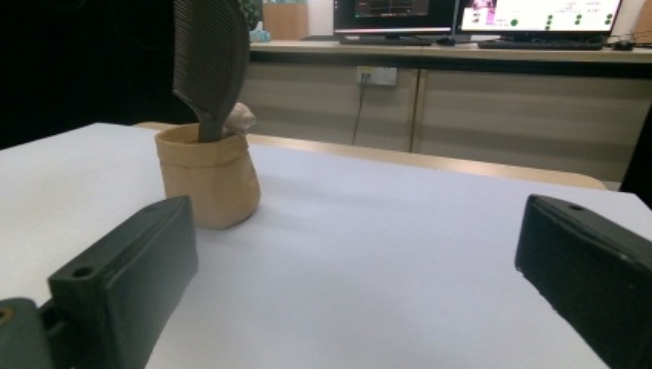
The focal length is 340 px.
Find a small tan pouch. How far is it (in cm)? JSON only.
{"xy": [208, 180], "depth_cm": 27.2}
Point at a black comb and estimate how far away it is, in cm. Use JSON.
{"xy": [209, 57], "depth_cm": 21.0}
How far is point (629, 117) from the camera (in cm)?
115.0
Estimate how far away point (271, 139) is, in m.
0.595
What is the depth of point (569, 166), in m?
1.286
